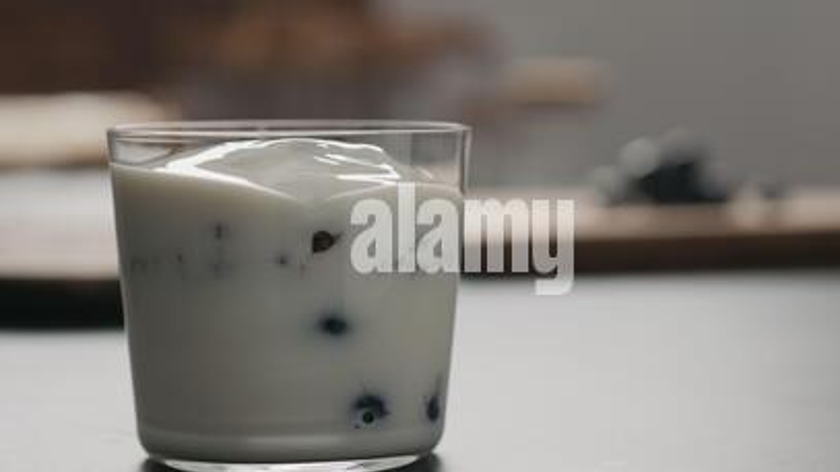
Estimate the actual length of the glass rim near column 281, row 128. roughly 8.6 cm
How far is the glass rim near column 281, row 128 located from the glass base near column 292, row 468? roughly 9.4 cm
